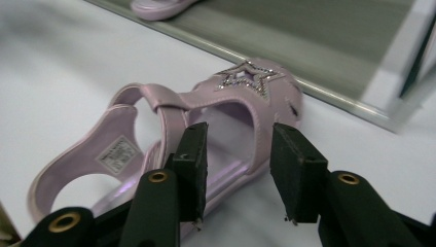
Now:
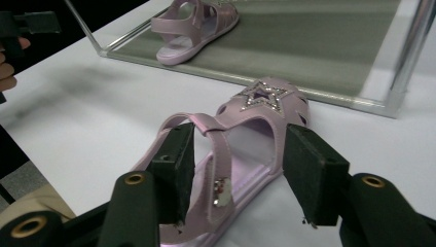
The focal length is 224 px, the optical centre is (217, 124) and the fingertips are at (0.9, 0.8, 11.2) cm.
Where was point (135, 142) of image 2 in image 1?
[90, 111]
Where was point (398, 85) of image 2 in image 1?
[413, 99]
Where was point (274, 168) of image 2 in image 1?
[251, 166]
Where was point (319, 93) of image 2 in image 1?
[317, 88]
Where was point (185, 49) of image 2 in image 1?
[168, 4]
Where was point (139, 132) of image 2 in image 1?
[97, 99]
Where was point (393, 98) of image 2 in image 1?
[402, 111]
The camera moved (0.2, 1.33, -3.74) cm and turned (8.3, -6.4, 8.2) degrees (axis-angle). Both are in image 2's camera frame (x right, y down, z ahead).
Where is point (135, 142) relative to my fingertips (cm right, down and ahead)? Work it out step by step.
Match in image 1: (90, 111)
Lens distortion: small
Without the rotation = (90, 111) rotated by (-8.3, 6.4, -8.2) degrees = (122, 159)
Shift in y = 159 - 142 = 17 px
Pixels from centre = 159 - 124 = 35 px
Depth = (focal length * move down - pixels from centre * move ahead) / shift = (224 * 1.33 - 35 * (-3.74)) / 17 = (297.92 - (-130.9)) / 17 = 428.82 / 17 = 25.2 cm
Right of the camera = (x - centre x) * depth / focal length = (135 - 217) * 25.2 / 224 = -9.2 cm
Down from the camera = (y - centre y) * depth / focal length = (142 - 124) * 25.2 / 224 = 2.0 cm
From the fingertips = (right, down, depth) - fingertips = (-9.2, 2.0, 25.2) - (0.9, 0.8, 11.2) = (-10.1, 1.2, 14.0) cm
If I closed now, would that point be between the fingertips? no
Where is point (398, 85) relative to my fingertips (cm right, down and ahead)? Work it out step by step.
Match in image 1: (413, 99)
Lens distortion: small
Without the rotation = (413, 99) rotated by (-8.3, 6.4, -8.2) degrees = (454, 98)
Shift in x = 454 - 398 = 56 px
Pixels from centre = 454 - 217 = 237 px
Depth = (focal length * move right - pixels from centre * move ahead) / shift = (224 * 0.2 - 237 * (-3.74)) / 56 = (44.8 - (-886.38)) / 56 = 931.18 / 56 = 16.6 cm
Right of the camera ≈ 13.6 cm
Down from the camera ≈ -2.9 cm
From the fingertips = (right, down, depth) - fingertips = (13.6, -2.9, 16.6) - (0.9, 0.8, 11.2) = (12.7, -3.7, 5.4) cm
If I closed now, would that point be between the fingertips? no
